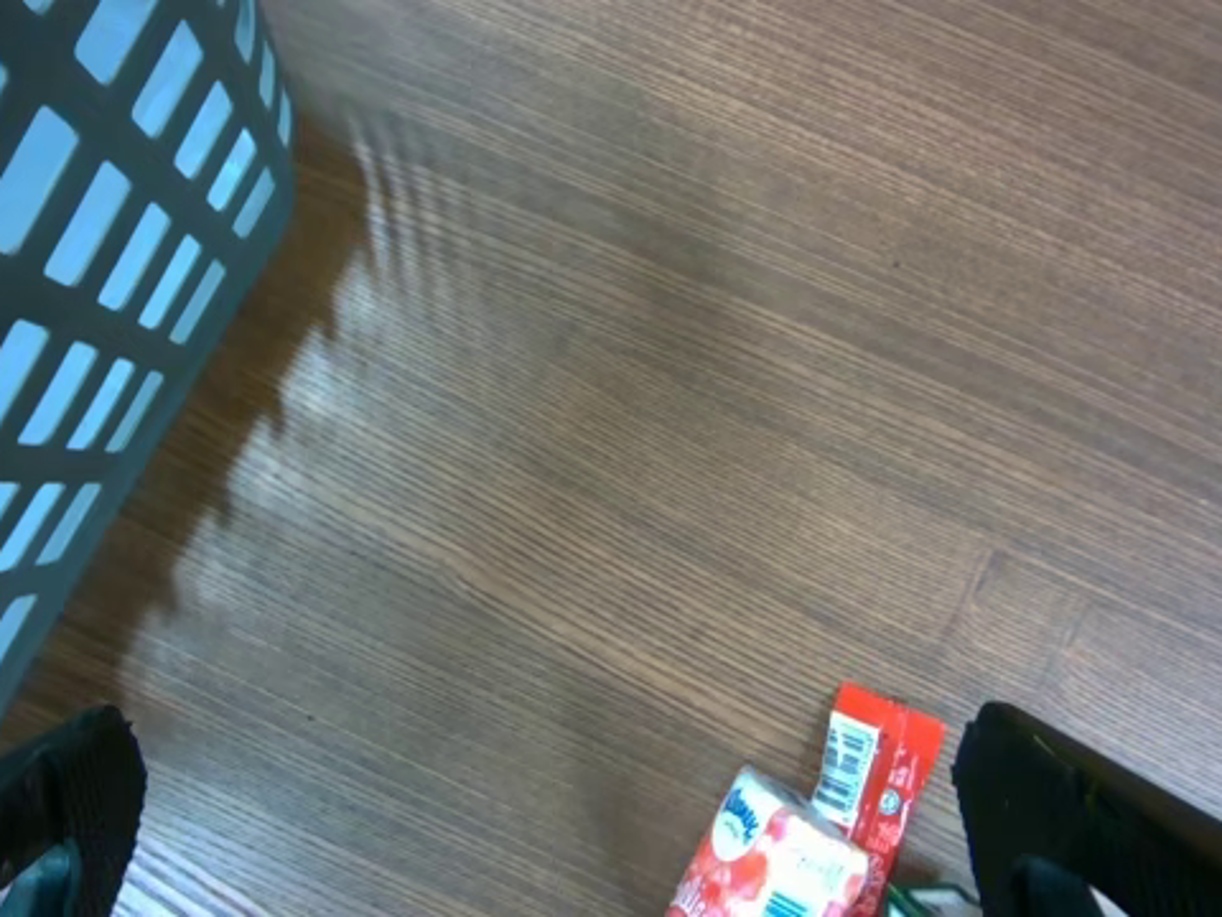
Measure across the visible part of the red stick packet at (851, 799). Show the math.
True size ≈ 2.9 cm
Endpoints: (817, 786), (905, 820)
Apparent size = √((905 − 817)² + (820 − 786)²) = 94 px
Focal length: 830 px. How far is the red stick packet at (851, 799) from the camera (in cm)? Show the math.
Depth = focal length × true size ÷ apparent size = 830 × 2.9 ÷ 94 = 25.6 cm
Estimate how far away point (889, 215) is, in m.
0.295
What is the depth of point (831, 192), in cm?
29.6
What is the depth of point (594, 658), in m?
0.280
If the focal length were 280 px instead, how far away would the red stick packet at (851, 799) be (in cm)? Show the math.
Depth = focal length × true size ÷ apparent size = 280 × 2.9 ÷ 94 = 8.6 cm
